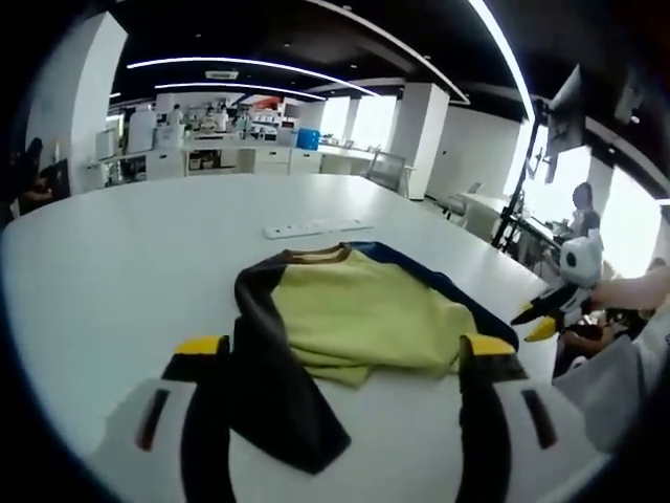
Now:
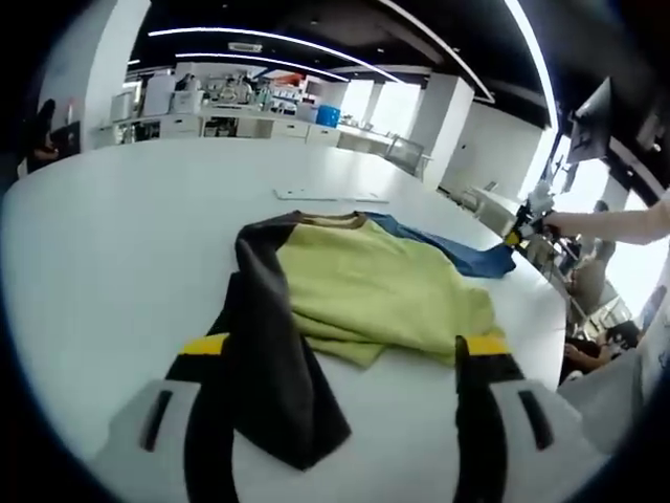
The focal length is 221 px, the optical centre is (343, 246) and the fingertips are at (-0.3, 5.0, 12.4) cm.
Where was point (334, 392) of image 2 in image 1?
[332, 407]
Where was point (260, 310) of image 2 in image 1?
[263, 349]
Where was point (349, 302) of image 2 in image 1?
[340, 331]
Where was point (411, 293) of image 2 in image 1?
[398, 316]
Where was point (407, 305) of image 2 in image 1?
[394, 328]
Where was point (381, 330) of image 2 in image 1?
[371, 353]
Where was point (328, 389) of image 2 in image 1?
[326, 404]
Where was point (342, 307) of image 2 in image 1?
[335, 337]
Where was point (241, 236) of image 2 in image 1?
[238, 282]
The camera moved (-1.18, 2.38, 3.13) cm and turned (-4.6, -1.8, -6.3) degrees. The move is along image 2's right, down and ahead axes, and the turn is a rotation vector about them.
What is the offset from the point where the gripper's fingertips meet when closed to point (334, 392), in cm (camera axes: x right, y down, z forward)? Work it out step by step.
Match in image 1: (332, 407)
Lens distortion: too large to triangulate
Depth ~ 15.3 cm
Right of the camera ~ -0.7 cm
Down from the camera ~ 12.0 cm
Offset = (right, down, depth) - fingertips = (-0.7, 12.0, 15.3) - (-0.3, 5.0, 12.4) = (-0.4, 7.0, 2.9) cm
Between the fingers? no
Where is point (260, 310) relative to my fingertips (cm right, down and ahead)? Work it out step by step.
Match in image 1: (263, 349)
Lens distortion: too large to triangulate
Depth ~ 17.1 cm
Right of the camera ~ -7.0 cm
Down from the camera ~ 5.4 cm
Offset = (right, down, depth) - fingertips = (-7.0, 5.4, 17.1) - (-0.3, 5.0, 12.4) = (-6.7, 0.4, 4.7) cm
Between the fingers? no
